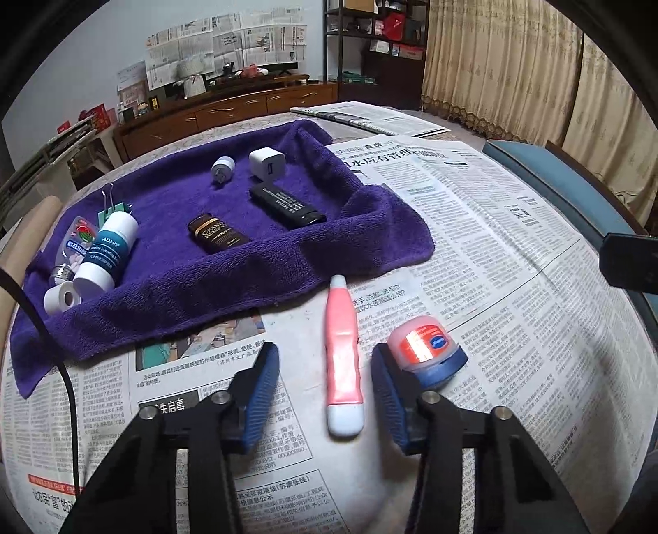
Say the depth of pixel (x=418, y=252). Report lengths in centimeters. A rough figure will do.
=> Pixel (x=418, y=252) sits about 17 cm away.
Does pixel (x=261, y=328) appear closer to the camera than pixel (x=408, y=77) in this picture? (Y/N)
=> Y.
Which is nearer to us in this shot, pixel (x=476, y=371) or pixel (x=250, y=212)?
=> Pixel (x=476, y=371) sits closer.
